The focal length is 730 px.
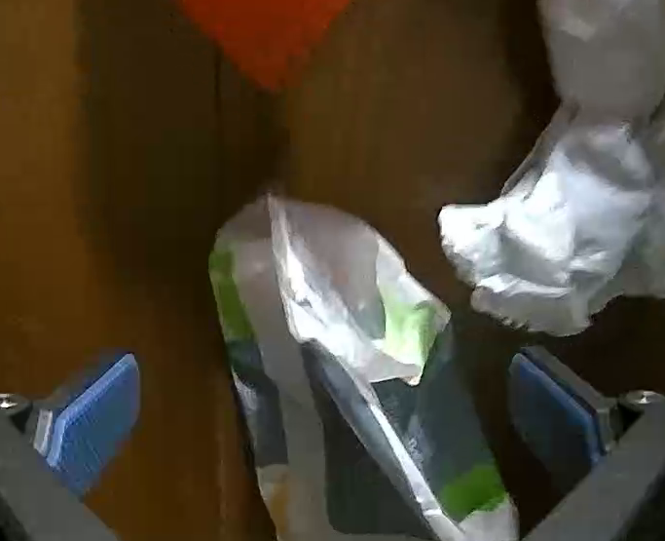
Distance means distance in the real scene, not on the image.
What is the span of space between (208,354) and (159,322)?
0.060ft

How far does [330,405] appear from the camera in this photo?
20.1 cm

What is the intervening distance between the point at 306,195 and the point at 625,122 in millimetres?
95

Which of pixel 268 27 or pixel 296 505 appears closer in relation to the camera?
pixel 268 27

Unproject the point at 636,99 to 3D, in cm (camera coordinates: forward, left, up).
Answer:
(18.4, -8.4, 4.5)

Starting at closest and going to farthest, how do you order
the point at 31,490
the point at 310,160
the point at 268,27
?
the point at 31,490 → the point at 268,27 → the point at 310,160

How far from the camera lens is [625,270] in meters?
0.182

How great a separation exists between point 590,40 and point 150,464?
0.187 m

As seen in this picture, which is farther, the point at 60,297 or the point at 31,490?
the point at 60,297

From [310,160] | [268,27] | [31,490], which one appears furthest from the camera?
[310,160]

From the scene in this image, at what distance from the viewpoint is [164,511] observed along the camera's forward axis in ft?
0.773

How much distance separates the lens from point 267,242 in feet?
0.642

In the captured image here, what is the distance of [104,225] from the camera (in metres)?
0.214

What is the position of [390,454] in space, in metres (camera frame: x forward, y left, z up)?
(0.194, -0.016, -0.050)

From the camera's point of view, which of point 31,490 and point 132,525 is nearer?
point 31,490

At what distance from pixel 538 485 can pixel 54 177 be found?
19.3cm

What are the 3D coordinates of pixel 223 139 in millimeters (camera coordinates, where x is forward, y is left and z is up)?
(211, 32, 38)

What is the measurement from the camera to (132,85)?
205mm

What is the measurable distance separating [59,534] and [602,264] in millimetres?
138

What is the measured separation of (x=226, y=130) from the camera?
210 mm

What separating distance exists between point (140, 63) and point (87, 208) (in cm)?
4.6

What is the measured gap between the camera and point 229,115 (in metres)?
0.209

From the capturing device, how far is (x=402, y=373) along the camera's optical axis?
0.195 m
